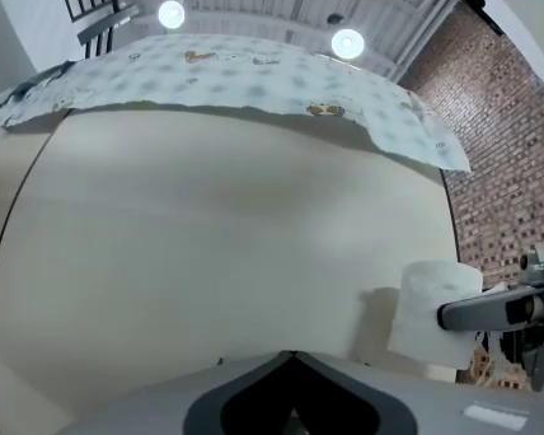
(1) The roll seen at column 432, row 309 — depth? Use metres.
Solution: Around 0.133 metres
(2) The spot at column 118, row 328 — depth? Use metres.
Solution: Around 0.174 metres
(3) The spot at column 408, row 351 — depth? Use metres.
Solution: Around 0.127 metres
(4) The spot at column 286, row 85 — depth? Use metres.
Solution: Around 0.371 metres
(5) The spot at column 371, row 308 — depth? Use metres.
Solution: Around 0.216 metres
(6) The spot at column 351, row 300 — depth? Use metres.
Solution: Around 0.218 metres
